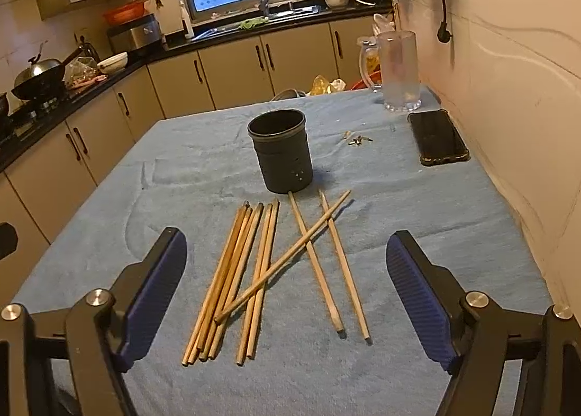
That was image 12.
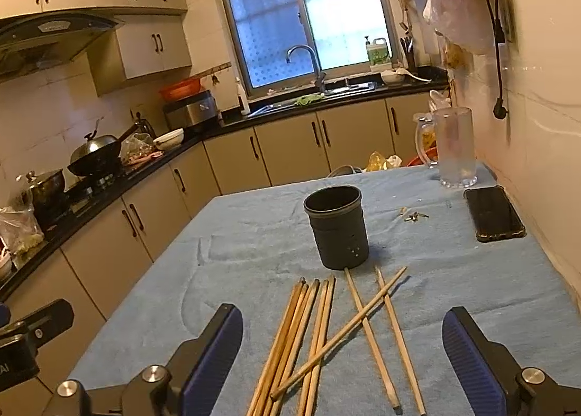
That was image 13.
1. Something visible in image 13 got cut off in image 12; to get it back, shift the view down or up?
Up.
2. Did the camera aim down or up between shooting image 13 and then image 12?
Down.
